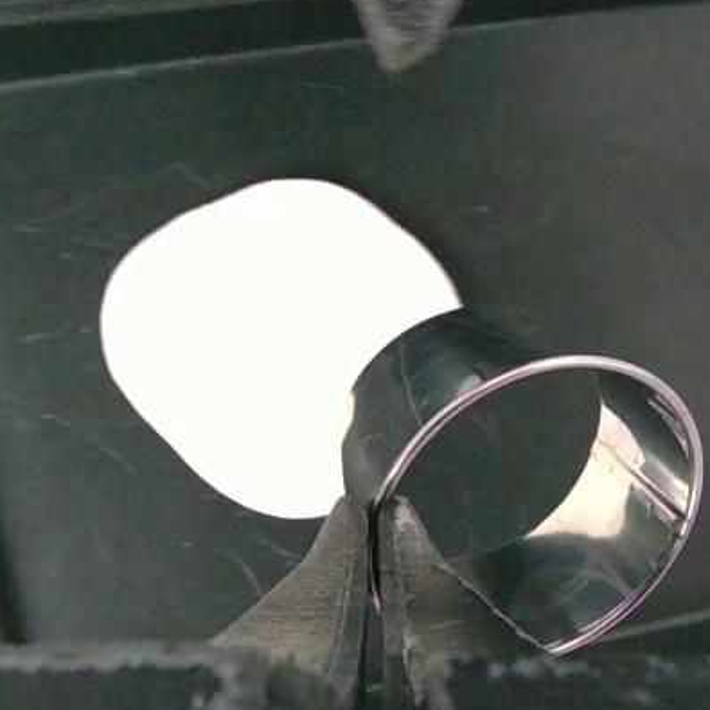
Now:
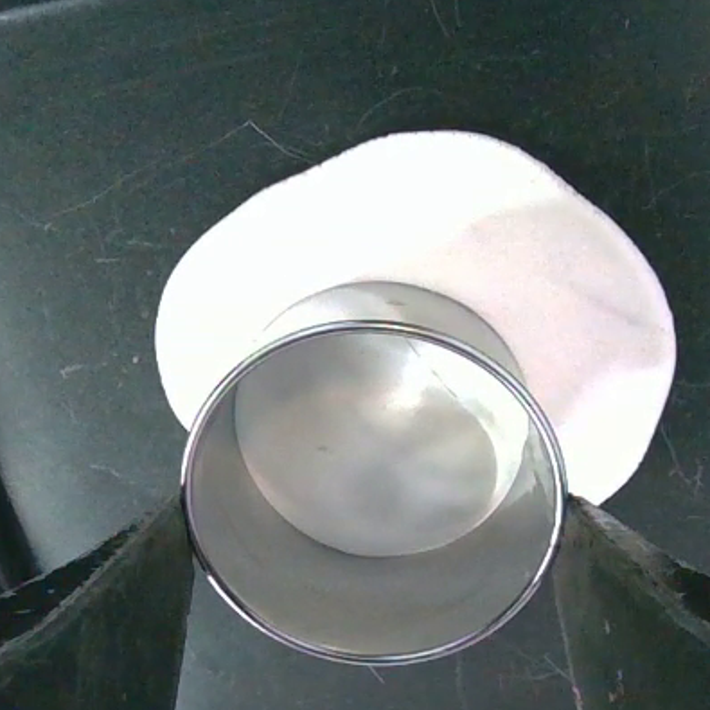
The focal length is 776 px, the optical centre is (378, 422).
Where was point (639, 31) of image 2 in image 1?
[429, 119]
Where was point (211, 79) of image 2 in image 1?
[153, 135]
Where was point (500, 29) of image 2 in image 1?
[343, 114]
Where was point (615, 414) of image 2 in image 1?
hidden
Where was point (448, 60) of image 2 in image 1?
[311, 130]
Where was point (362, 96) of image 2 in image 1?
[254, 150]
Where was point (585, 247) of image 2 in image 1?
[402, 253]
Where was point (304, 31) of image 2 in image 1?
[217, 107]
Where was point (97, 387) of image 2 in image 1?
[54, 351]
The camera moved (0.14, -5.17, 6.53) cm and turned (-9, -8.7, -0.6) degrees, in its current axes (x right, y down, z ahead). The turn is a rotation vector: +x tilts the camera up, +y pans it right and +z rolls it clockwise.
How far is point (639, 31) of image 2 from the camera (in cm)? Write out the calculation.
In image 1: (429, 119)
Lens distortion: small
Without the rotation = (429, 119) rotated by (9, 8.7, 0.6) degrees = (563, -40)
Disparity in x = 563 − 639 = -76 px
Pixels from centre = 563 − 378 = 185 px
Depth = (focal length × move right − pixels from centre × move ahead) ÷ disparity = (776 × 0.14 − 185 × 6.53) ÷ (-76) = (108.64 − 1208.05) ÷ (-76) = -1099.41 ÷ (-76) = 14.5 cm
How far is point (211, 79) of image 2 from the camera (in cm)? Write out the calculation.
In image 1: (153, 135)
Lens distortion: small
Without the rotation = (153, 135) rotated by (9, 8.7, 0.6) degrees = (269, -3)
Disparity in y = -3 − 79 = -82 px
Pixels from centre = -3 − 422 = -425 px
Depth = (focal length × move down − pixels from centre × move ahead) ÷ disparity = (776 × (-5.17) − (-425) × 6.53) ÷ (-82) = (-4011.92 − (-2775.25)) ÷ (-82) = -1236.67 ÷ (-82) = 15.1 cm
